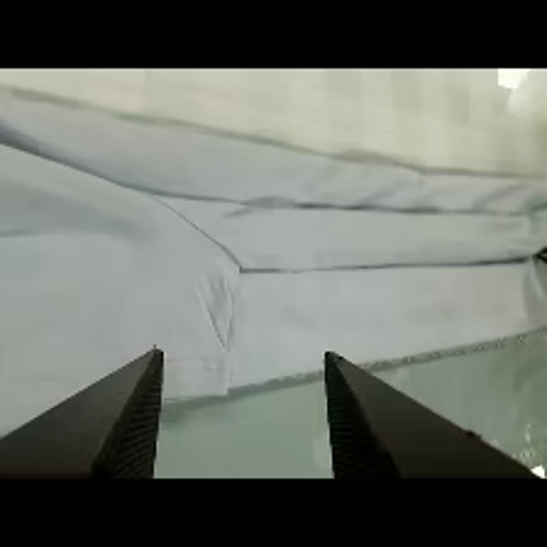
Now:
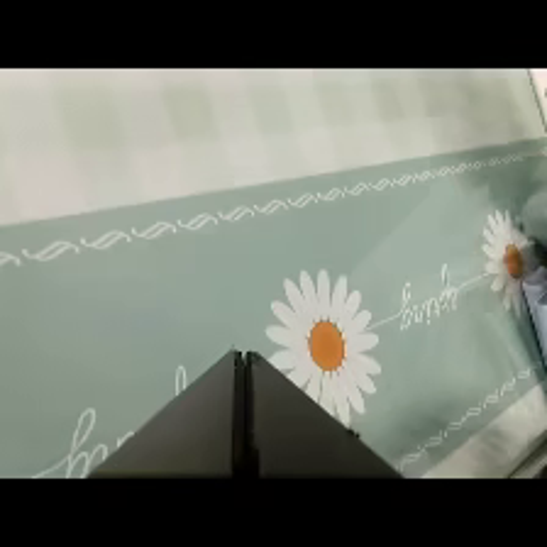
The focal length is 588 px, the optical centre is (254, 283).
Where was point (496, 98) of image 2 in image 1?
out of view
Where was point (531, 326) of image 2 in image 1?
out of view
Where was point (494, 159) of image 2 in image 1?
out of view
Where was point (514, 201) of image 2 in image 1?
out of view
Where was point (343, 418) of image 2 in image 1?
out of view
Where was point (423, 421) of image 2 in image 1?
out of view
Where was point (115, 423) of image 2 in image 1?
out of view
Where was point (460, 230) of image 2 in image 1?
out of view
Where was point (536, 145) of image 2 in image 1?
out of view
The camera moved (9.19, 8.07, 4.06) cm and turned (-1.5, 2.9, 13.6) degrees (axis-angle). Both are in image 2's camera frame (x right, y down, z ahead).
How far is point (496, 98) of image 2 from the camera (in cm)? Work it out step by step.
Match in image 1: out of view, so can't triangulate
Estimated depth ≈ 69.6 cm
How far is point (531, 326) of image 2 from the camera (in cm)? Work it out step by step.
Match in image 1: out of view, so can't triangulate
Estimated depth ≈ 64.3 cm
